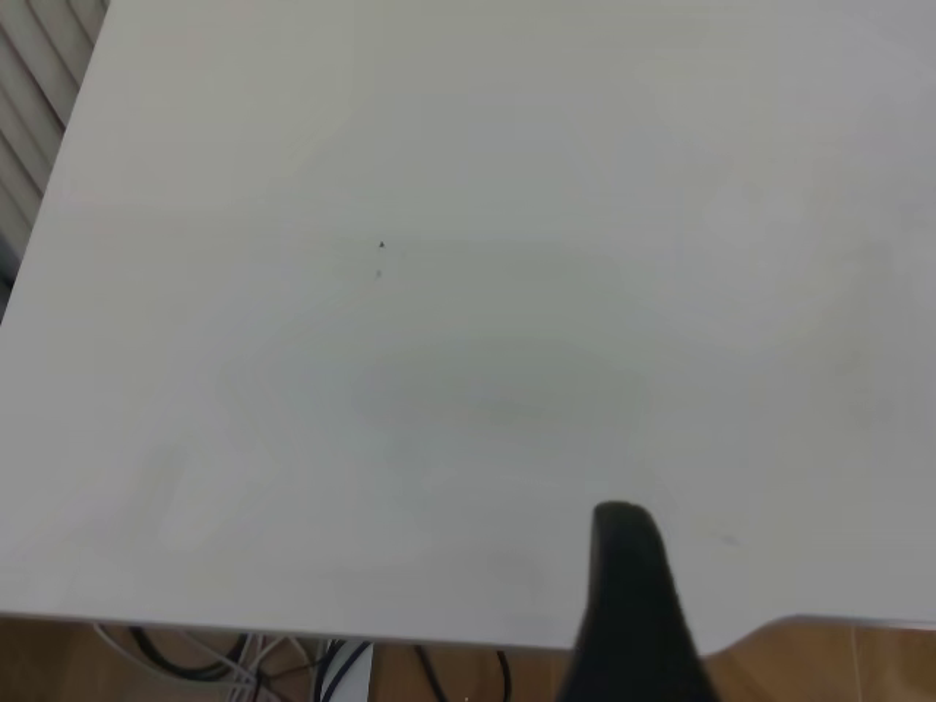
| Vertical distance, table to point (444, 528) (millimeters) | 0 |
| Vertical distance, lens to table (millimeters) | 474 |
